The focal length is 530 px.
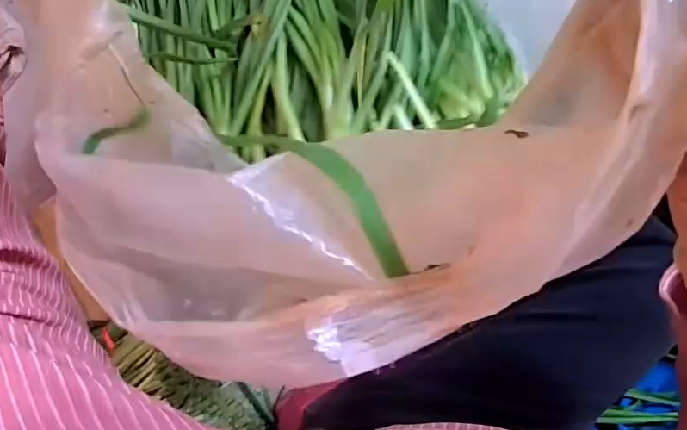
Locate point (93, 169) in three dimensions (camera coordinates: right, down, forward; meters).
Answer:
(-0.109, -0.019, 0.212)

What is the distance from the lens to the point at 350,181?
0.18 m

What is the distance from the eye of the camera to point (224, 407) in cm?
70.8

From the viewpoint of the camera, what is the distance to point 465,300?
17.5 centimetres

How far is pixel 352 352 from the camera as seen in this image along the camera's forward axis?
0.18m

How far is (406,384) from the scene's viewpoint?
38.1cm

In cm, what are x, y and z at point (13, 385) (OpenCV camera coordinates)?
(-13.6, 7.0, 17.7)

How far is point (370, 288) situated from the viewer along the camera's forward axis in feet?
0.60

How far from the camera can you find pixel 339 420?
0.41 meters

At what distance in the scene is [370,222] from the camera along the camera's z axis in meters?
0.18

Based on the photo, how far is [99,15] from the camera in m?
0.27

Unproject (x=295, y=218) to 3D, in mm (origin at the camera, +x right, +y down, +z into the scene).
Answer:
(-17, 1, 182)
